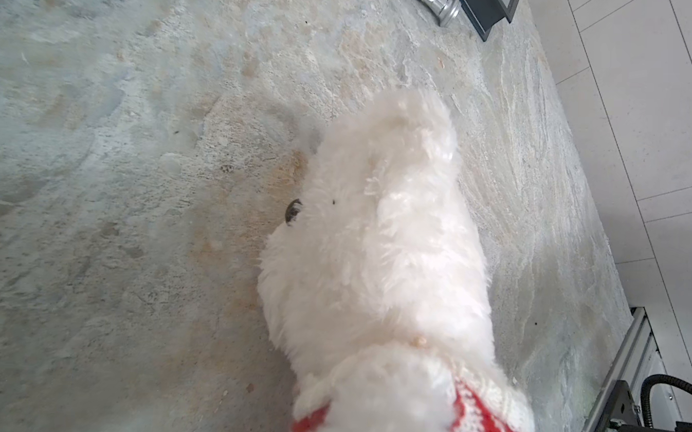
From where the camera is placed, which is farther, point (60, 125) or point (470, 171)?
point (470, 171)

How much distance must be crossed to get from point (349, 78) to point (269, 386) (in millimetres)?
207

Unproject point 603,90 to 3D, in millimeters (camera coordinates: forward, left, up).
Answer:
(556, -455, 207)

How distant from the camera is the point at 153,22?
19.5 centimetres

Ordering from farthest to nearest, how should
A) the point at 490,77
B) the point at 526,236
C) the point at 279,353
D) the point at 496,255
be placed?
the point at 490,77
the point at 526,236
the point at 496,255
the point at 279,353

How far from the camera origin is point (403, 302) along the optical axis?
0.117 metres

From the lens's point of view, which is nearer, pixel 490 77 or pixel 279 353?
pixel 279 353

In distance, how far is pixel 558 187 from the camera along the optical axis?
0.468 meters

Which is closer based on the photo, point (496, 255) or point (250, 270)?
point (250, 270)

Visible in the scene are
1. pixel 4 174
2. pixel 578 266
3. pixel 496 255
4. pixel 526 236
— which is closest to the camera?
pixel 4 174

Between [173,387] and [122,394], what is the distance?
0.018 metres

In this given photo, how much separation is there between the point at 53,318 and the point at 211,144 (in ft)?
0.320

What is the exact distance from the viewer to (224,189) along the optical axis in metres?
0.196

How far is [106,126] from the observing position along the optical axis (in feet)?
0.565

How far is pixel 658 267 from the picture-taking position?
54.4 centimetres

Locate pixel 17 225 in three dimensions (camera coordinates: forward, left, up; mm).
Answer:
(148, 125, -3)

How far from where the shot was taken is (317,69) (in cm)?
25.4

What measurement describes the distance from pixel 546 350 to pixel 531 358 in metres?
0.034

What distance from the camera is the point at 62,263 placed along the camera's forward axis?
0.152 meters

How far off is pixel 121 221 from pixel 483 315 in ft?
0.525

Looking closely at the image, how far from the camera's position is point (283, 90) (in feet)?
0.762

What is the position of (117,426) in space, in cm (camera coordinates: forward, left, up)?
(14.9, 9.0, -7.9)

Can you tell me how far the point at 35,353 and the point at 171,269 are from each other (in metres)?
0.052
